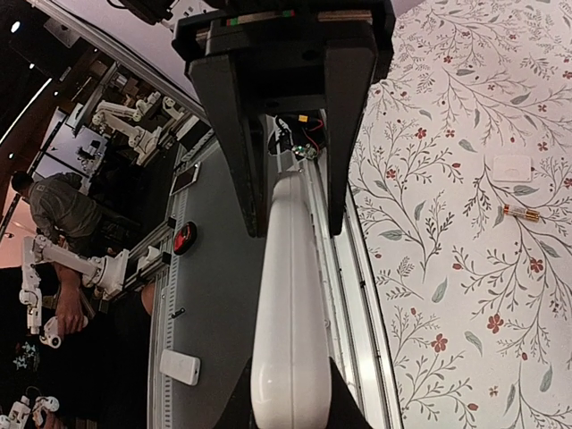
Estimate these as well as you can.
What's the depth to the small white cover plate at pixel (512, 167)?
Maybe 28.9 centimeters.

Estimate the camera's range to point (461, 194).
32.9 centimeters, roughly.

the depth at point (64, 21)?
49.1 centimeters from the camera.

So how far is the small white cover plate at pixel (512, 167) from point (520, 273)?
My estimate is 12.6 centimeters.

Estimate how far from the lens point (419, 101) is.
The depth is 43.1 centimeters.

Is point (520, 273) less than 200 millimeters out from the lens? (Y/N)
N.

